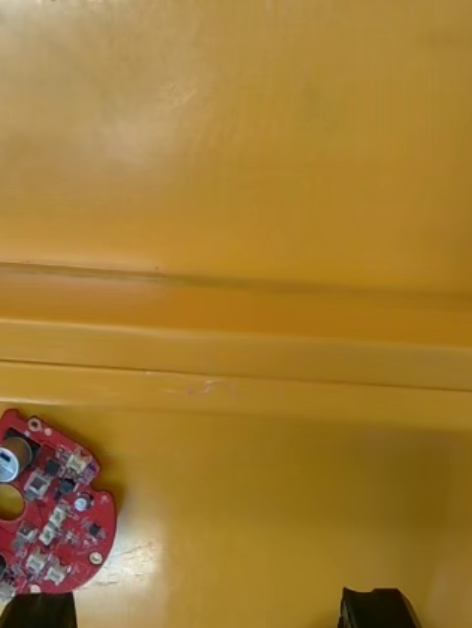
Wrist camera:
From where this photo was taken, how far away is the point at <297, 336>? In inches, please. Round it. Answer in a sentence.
The distance between the lens and the point at <297, 336> is 8 inches.
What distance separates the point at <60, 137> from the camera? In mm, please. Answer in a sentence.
From the viewpoint of this photo, the point at <60, 137> is 235 millimetres away.
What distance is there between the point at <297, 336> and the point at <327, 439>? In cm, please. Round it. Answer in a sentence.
The distance of the point at <297, 336> from the point at <327, 439> is about 10 centimetres.
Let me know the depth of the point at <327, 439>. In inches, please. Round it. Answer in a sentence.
In camera coordinates, the point at <327, 439> has a depth of 11 inches.
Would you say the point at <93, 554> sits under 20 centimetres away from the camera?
nope
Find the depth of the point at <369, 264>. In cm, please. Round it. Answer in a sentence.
In camera coordinates, the point at <369, 264> has a depth of 25 centimetres.
